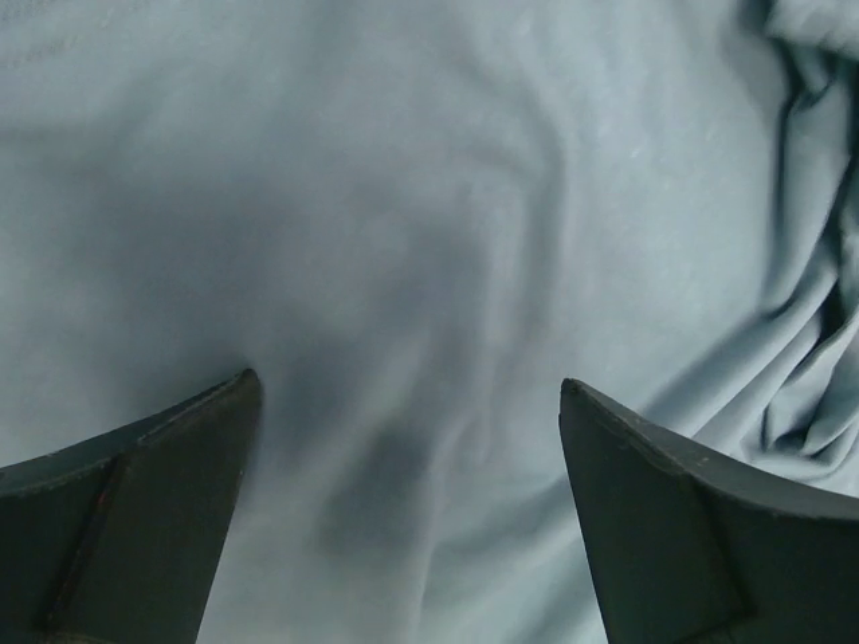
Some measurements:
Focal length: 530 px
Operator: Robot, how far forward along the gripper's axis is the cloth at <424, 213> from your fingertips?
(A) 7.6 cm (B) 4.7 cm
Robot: B
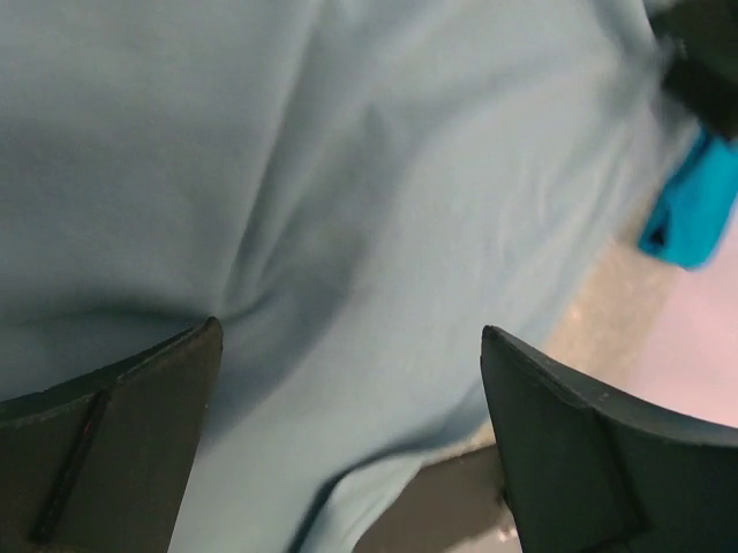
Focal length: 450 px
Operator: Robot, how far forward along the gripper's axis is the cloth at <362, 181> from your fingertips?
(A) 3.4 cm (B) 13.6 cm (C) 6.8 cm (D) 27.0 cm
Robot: C
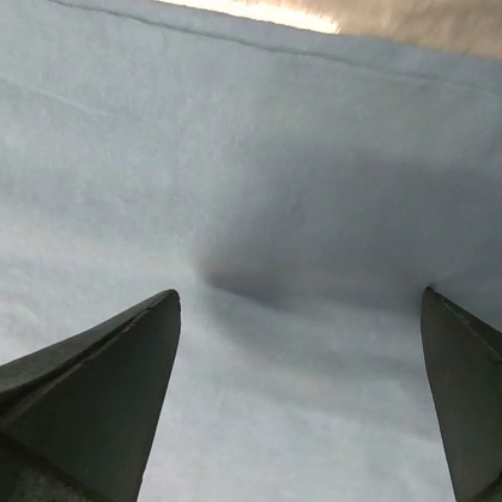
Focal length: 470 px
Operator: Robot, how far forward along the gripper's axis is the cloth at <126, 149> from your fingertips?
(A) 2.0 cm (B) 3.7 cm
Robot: B
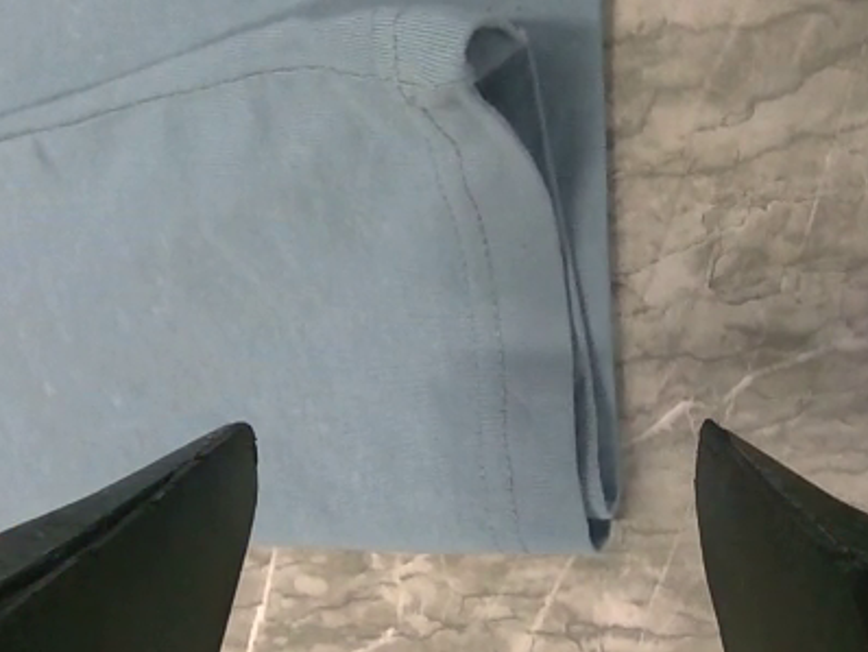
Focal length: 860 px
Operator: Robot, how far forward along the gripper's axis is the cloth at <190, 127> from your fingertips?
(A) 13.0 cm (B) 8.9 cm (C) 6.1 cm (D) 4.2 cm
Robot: B
